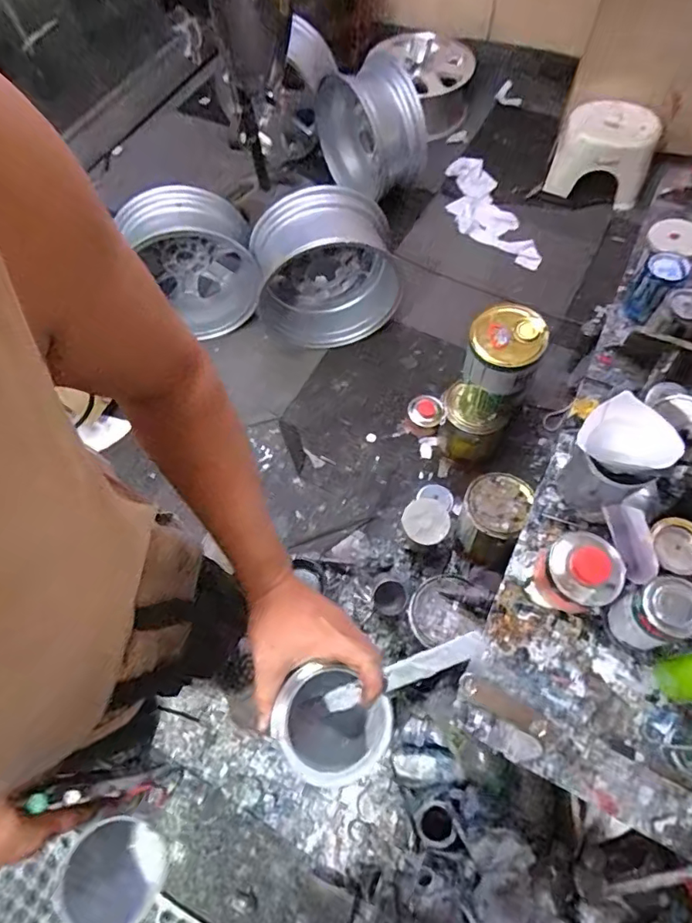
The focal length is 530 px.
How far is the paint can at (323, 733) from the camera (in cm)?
53.8
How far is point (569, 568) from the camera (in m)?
0.694
